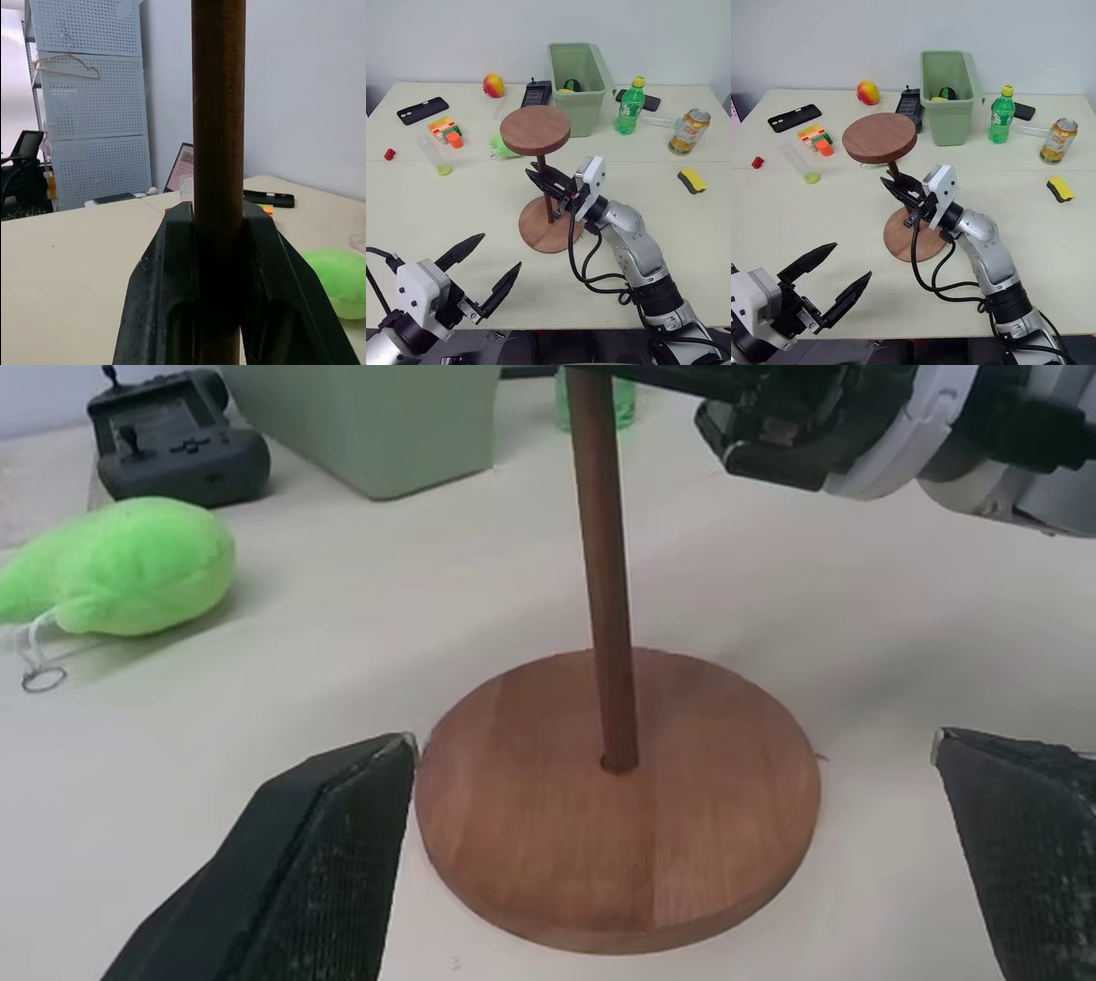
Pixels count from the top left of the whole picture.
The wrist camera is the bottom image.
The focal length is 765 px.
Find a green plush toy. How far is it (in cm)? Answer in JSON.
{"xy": [121, 568], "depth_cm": 31.6}
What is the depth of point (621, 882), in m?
0.225
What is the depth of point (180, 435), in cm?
46.0
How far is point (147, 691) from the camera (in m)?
0.313
